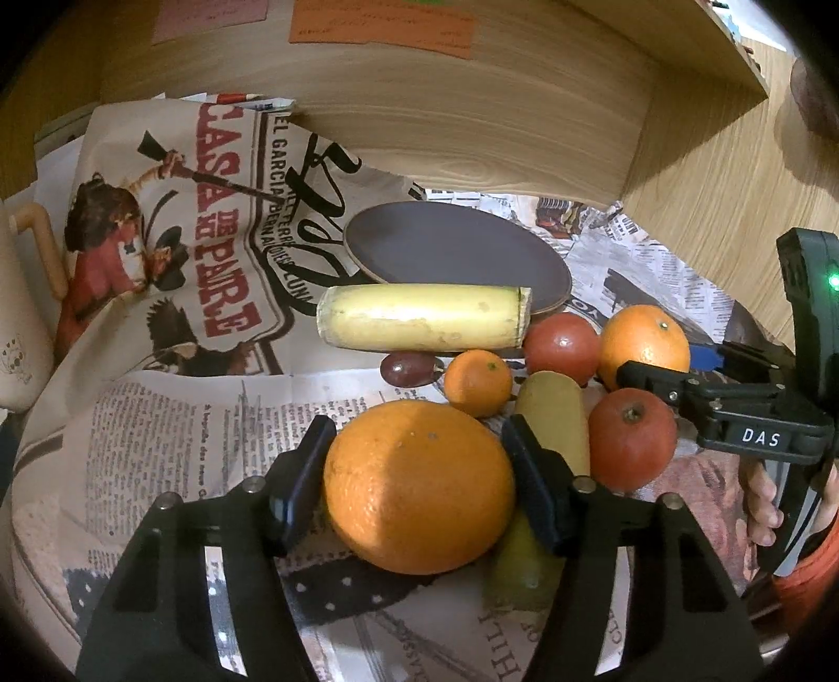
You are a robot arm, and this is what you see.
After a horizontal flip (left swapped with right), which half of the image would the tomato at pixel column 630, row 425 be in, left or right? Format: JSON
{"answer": "left"}
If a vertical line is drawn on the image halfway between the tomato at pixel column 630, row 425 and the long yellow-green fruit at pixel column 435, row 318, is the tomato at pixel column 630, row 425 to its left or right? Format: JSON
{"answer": "right"}
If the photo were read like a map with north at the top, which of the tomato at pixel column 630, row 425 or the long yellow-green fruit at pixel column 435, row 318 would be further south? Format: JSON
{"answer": "the tomato"}
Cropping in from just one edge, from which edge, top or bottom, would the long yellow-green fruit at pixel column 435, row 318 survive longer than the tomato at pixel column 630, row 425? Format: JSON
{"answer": "bottom"}
